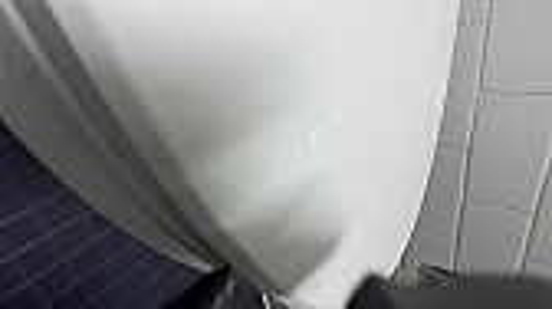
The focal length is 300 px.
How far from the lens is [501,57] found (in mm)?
319

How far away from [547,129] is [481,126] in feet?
0.192

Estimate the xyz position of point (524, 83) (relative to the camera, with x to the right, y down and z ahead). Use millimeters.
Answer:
(271, -85, 314)

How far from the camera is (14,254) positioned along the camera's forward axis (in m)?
0.436

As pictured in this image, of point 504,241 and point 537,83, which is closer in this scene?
point 537,83

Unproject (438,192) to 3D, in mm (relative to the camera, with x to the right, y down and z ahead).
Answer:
(235, 42, 413)

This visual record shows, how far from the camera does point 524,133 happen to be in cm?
32.8

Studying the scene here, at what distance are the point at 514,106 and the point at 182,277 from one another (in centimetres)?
67.7

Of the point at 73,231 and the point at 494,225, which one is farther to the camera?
the point at 73,231

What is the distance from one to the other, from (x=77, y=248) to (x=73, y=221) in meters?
0.048

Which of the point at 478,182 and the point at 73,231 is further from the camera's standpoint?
the point at 73,231

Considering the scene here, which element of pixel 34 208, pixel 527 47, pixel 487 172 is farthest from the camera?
pixel 34 208

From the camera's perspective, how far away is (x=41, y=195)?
17.85 inches

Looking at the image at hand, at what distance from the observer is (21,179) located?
433mm

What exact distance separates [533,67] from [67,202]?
25.79 inches

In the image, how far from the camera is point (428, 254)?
1.529 feet

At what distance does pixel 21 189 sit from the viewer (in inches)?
17.09

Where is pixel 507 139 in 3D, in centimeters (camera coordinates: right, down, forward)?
(27.4, -2.7, 33.9)

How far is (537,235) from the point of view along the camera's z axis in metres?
0.354

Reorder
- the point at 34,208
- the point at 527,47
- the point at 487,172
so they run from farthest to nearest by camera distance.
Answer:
the point at 34,208
the point at 487,172
the point at 527,47

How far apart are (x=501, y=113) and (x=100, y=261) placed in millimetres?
651

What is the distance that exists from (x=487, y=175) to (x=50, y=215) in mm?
632

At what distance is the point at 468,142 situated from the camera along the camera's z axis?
1.202ft
